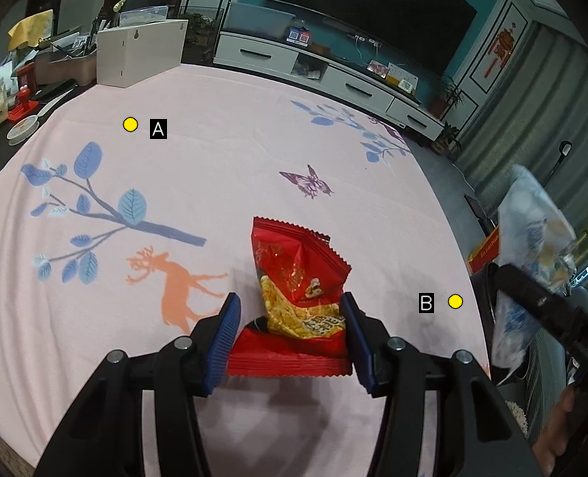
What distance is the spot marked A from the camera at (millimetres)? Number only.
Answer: 229
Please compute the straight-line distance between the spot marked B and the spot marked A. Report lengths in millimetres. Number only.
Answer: 468
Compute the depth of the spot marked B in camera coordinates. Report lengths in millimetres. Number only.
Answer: 240
